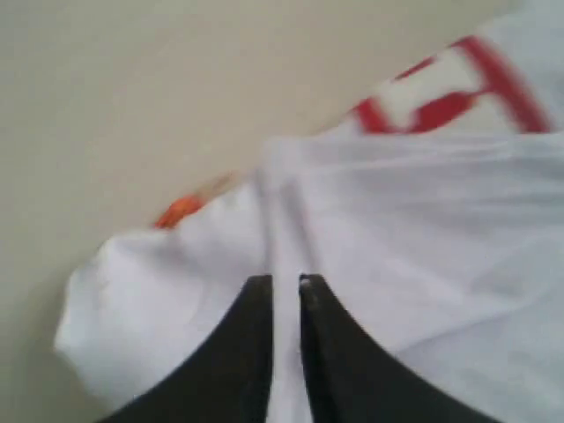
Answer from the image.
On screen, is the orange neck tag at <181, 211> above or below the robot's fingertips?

above

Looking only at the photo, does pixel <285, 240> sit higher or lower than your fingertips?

higher

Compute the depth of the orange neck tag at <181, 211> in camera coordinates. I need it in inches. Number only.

10.3

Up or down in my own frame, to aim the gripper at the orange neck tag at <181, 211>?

down

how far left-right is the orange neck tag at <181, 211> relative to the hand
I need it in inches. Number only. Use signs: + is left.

2.4

